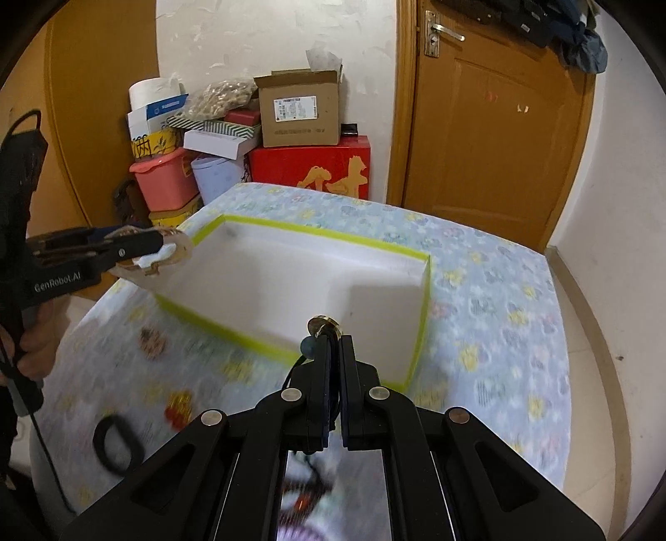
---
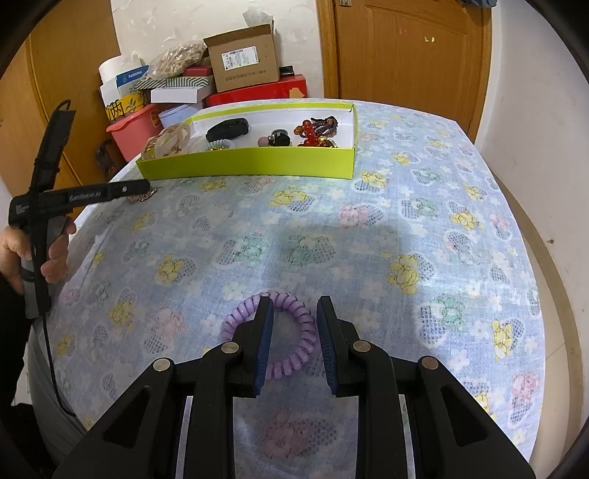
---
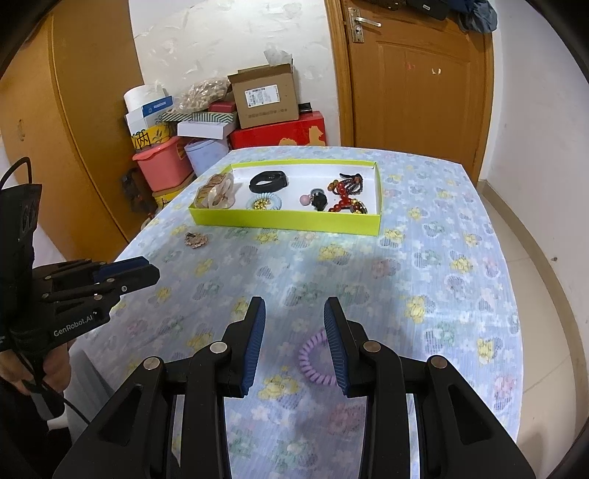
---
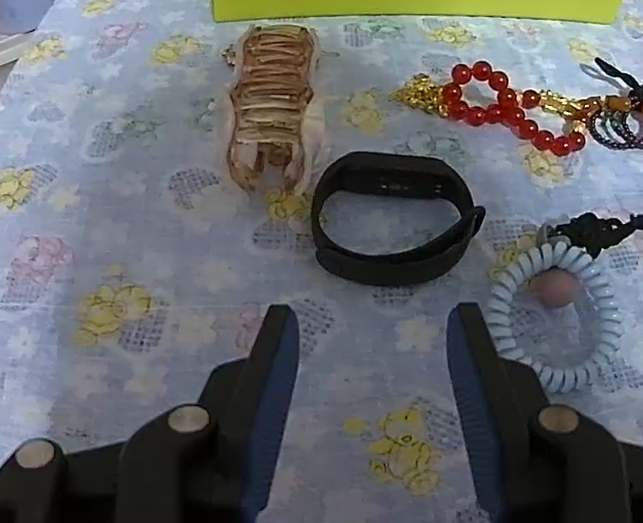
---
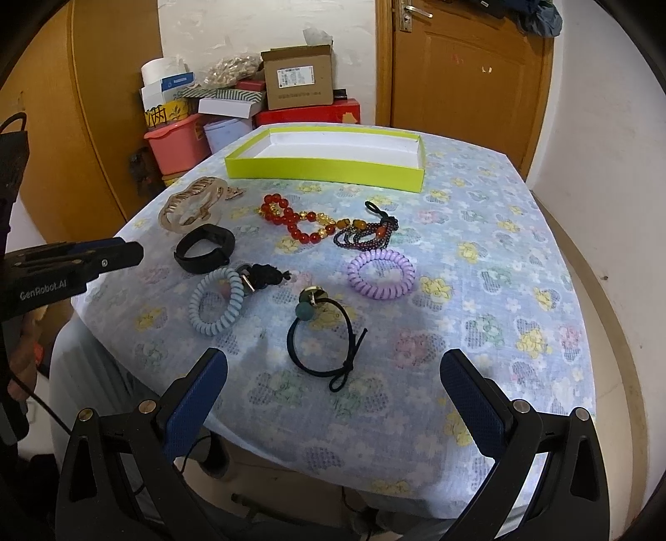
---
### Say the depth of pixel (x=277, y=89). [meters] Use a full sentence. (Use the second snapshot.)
The range from the camera to pixel (x=277, y=89) is 0.704 meters.

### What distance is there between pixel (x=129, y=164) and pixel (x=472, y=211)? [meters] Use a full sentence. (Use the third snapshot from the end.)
The real-world distance between pixel (x=129, y=164) and pixel (x=472, y=211) is approximately 1.153 meters.

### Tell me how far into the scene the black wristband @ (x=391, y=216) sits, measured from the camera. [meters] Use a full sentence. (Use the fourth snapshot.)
The black wristband @ (x=391, y=216) appears at a camera distance of 0.210 meters.

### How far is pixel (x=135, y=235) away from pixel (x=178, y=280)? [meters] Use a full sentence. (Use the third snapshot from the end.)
Pixel (x=135, y=235) and pixel (x=178, y=280) sit about 0.806 meters from each other.

